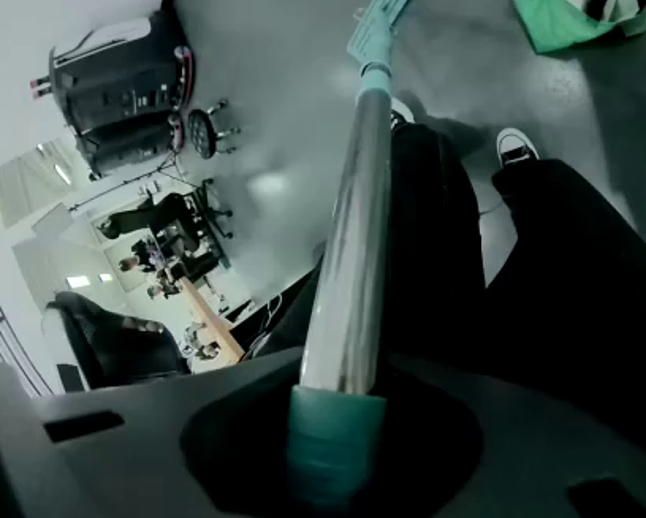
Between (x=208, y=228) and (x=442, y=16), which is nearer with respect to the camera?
(x=442, y=16)

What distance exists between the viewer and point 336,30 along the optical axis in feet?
2.12

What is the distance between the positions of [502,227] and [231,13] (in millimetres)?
1720

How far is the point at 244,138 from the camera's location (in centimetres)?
142.3

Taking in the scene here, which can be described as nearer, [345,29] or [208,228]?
[345,29]

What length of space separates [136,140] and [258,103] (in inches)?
68.75

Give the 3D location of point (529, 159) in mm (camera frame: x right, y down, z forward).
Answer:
(553, -251, 471)

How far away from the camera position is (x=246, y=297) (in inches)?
139.48

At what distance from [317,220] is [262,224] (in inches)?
27.58

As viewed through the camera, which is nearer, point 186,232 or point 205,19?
point 205,19

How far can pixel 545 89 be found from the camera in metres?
0.37

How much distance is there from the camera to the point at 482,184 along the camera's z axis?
64.2cm

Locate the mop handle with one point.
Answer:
[352, 246]

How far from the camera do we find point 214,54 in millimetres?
1181

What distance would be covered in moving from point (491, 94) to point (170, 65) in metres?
2.07

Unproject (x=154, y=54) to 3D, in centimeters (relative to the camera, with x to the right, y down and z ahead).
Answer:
(-129.0, -143.6, 118.1)

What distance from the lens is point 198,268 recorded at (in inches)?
131.59

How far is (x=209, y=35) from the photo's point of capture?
1109 millimetres
